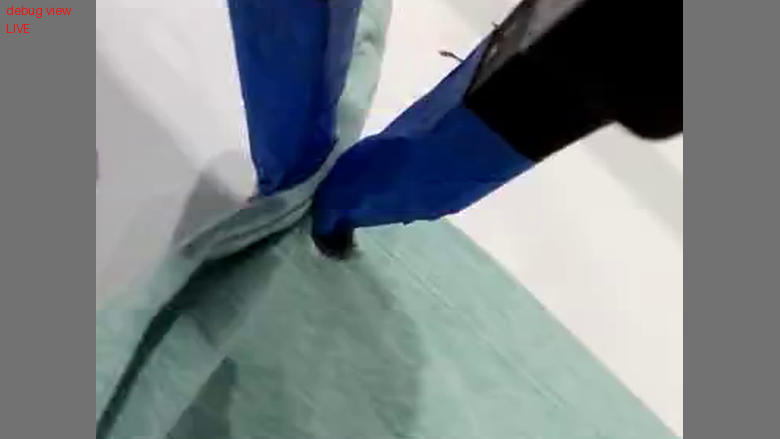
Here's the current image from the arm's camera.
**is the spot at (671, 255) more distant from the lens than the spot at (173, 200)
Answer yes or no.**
Yes

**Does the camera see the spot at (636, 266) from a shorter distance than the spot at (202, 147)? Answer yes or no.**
No

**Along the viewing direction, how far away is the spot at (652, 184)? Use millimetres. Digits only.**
283

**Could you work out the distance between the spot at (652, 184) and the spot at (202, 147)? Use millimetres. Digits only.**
167

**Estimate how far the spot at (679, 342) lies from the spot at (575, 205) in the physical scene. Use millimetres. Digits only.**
50

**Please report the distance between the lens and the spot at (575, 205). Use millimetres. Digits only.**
254

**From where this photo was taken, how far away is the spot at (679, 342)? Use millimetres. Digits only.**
247

